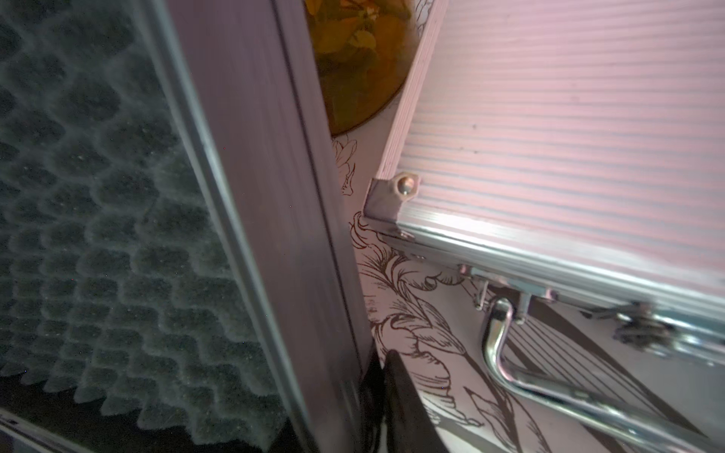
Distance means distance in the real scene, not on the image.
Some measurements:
Input: Distance of the point at (616, 157) relative to the point at (477, 97)? Tell me briefly.
Output: Close to 0.046 metres.
Input: Report the point-to-point distance between the point at (172, 385) and the point at (467, 361). Tell me briefly.
Output: approx 0.132 metres
Input: Estimate the distance between the camera and the point at (438, 194). Tell me briefly.
Output: The camera is 0.090 metres from the point at (438, 194).
Input: Compared with the point at (467, 361), is the point at (477, 97) farther from the camera?
Output: no
